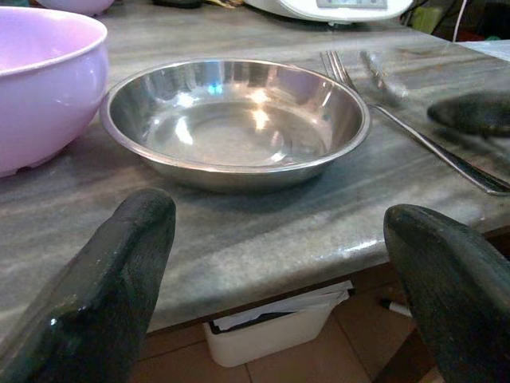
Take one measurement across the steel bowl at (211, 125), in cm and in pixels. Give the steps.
Real span: about 14.2 cm
Opposite edges: (103, 125), (369, 125)
Span in the image = 369 - 103 = 266 px
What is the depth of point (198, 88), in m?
0.23
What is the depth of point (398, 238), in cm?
9.4
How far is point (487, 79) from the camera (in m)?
0.35
